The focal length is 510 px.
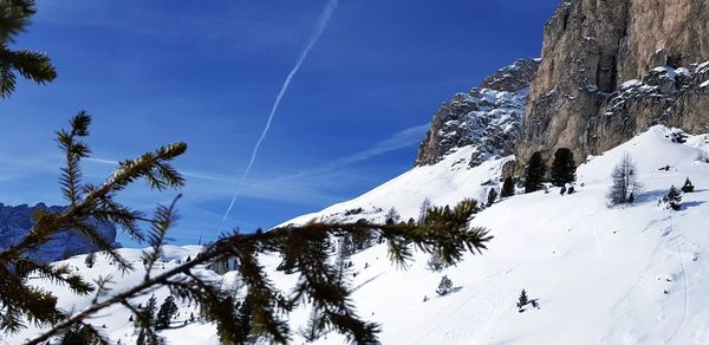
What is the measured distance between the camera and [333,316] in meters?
1.66

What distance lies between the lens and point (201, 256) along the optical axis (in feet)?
5.22

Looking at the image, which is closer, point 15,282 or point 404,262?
point 404,262

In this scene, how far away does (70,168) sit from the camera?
7.49ft

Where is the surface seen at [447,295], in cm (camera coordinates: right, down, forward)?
(605, 805, 3344)

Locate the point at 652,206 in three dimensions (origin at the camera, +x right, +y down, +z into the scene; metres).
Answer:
(22.60, 2.55, 38.84)

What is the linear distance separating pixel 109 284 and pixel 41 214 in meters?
0.51

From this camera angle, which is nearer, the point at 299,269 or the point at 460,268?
the point at 299,269

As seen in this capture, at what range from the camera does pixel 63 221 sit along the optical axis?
2.16 metres

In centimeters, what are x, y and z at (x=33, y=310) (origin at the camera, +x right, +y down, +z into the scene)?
(-137, 59, 220)

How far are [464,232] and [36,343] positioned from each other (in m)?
1.43

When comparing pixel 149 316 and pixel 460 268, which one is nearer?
pixel 149 316

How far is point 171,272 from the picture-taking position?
156cm

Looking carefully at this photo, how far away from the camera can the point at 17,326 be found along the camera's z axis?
2.20 meters

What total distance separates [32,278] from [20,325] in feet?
1.36

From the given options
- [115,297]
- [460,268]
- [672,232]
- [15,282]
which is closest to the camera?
[115,297]

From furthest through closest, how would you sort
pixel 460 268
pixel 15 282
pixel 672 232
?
pixel 460 268
pixel 672 232
pixel 15 282

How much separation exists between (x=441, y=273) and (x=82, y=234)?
3988 centimetres

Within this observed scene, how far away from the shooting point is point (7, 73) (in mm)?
1989

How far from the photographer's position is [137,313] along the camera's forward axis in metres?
1.77

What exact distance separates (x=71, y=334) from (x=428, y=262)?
42.1 metres

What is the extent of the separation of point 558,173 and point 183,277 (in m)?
72.8

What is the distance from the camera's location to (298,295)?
5.31 ft
